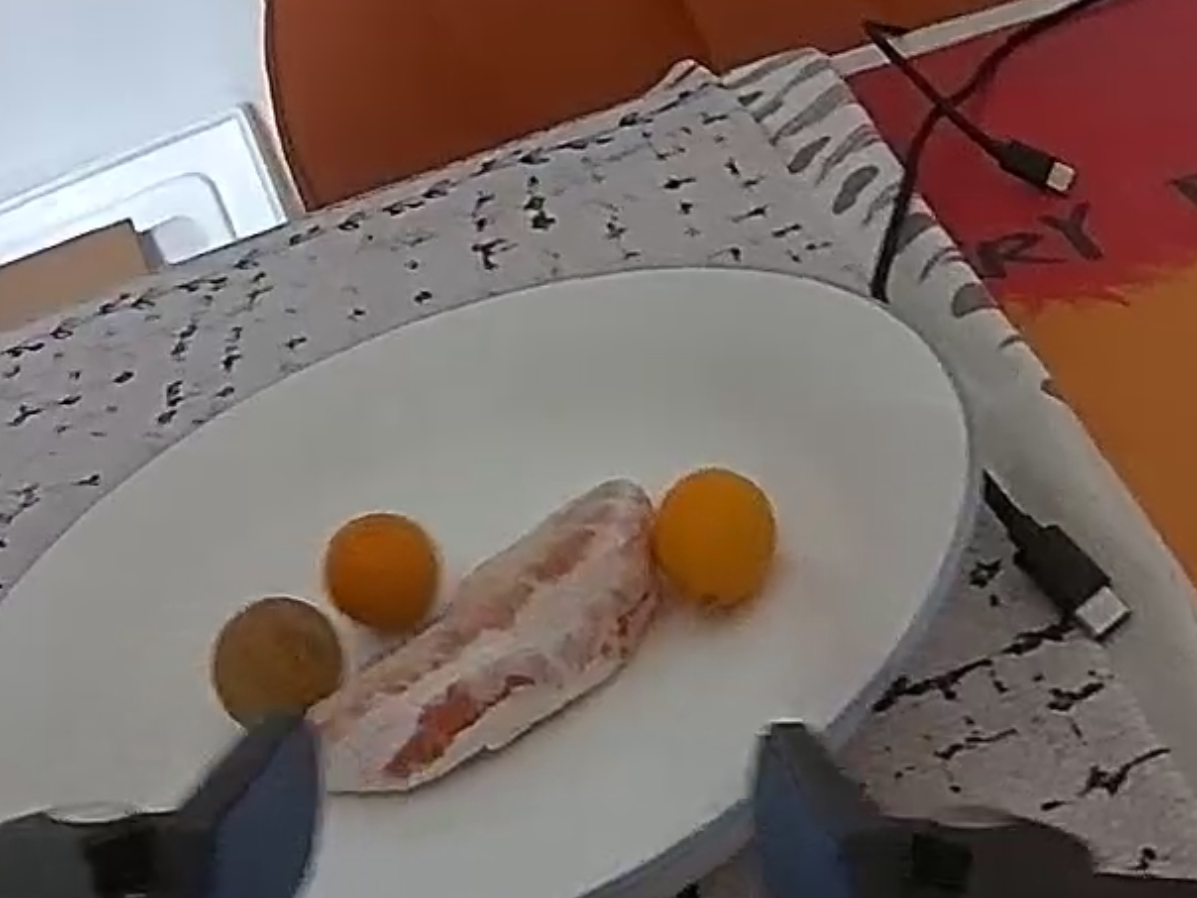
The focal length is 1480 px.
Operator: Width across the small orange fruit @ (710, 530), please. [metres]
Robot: 0.023 m
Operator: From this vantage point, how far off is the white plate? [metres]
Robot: 0.345 m
